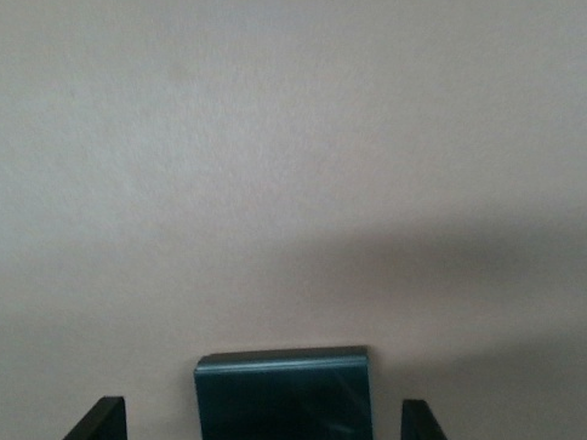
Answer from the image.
**Question:** distance from the point at (238, 158) to the spot @ (284, 433)? Report lengths in inches. Number only.
**Answer:** 4.5

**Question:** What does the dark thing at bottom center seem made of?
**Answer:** It seems to be made of smooth plastic or metal.

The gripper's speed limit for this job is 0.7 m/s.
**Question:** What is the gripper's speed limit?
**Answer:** The gripper's speed limit is 0.7 m/s.

**Question:** Estimate how far the point at (391, 160) lies from the point at (297, 220) in the physical scene. Report lengths in inches. Number only.
**Answer:** 1.8

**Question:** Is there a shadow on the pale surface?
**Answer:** Yes, there is a soft shadow on the right side of the surface.

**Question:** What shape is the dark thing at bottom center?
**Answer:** Roughly rectangular

